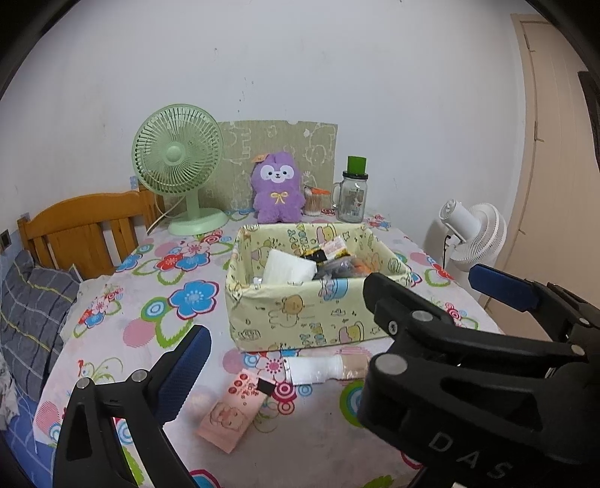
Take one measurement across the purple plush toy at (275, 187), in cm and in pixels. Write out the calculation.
Actual size ≈ 13.4 cm
Opposite edges: (252, 190), (301, 185)
Apparent size = sqrt((301 - 252)^2 + (190 - 185)^2) = 49 px
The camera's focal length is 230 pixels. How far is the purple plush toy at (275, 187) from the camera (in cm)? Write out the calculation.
Depth = focal length * actual size / apparent size = 230 * 13.4 / 49 = 62.9 cm
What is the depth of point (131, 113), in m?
0.46
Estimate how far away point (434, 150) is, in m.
0.70
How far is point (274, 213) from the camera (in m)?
0.59
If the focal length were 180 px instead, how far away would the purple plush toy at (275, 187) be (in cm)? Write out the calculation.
Depth = focal length * actual size / apparent size = 180 * 13.4 / 49 = 49.2 cm
